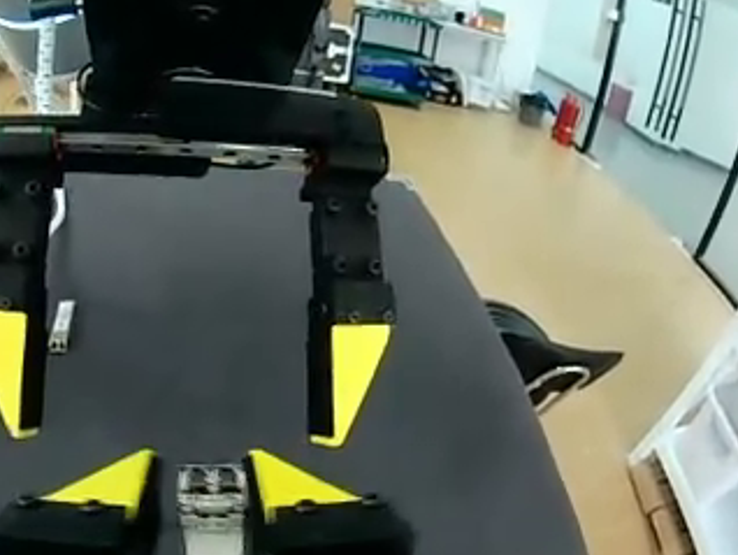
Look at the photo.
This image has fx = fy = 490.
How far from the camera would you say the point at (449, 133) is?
about 128.1 inches
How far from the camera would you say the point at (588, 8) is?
about 136.8 inches
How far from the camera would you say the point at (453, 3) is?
about 136.5 inches
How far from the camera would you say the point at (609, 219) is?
about 110.6 inches
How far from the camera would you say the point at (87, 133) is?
about 5.2 inches
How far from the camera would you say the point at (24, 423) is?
about 4.1 inches
